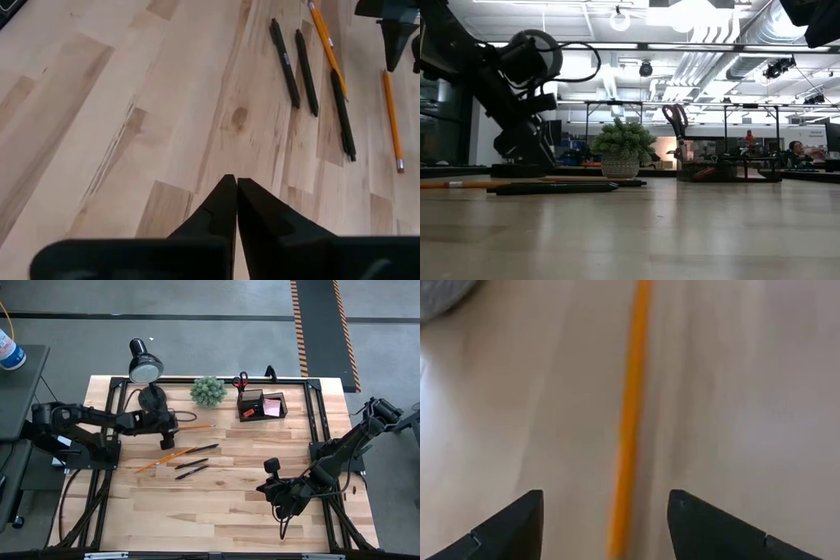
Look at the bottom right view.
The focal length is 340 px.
gripper lateral delta to the pencil seen at (626,436): right: 0.3 inches
EE vertical move in image to aim at the pencil seen at (626,436): up
